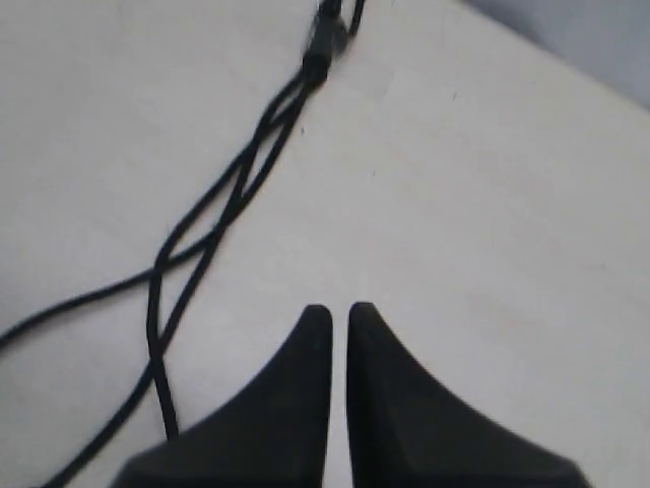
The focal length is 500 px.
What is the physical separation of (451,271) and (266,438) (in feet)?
1.092

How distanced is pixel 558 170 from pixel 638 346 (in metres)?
0.150

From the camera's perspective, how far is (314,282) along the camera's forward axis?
0.356 m

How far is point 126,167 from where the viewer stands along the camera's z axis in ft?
1.160

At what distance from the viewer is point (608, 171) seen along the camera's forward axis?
1.420ft

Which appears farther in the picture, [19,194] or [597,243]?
[597,243]

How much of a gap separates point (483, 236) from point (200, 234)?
215 mm

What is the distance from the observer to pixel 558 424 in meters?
0.357

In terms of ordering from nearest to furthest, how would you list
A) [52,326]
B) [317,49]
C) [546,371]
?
1. [52,326]
2. [546,371]
3. [317,49]

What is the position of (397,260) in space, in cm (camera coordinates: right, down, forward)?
(5.5, 2.7, 37.2)

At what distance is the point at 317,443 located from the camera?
0.061m

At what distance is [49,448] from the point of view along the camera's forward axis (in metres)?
0.296

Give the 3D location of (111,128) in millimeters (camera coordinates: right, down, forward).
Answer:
(-151, -68, 359)

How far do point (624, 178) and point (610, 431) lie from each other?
8.17 inches

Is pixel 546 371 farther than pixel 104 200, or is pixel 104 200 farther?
pixel 546 371

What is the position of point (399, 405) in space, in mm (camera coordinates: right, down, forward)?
(11, 26, 72)

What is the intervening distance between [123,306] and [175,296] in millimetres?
32

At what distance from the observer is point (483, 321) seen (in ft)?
1.215

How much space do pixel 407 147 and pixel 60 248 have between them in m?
0.262

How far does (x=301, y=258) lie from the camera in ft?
1.177

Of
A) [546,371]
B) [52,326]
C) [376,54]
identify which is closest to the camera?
[52,326]

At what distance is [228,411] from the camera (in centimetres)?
7.0
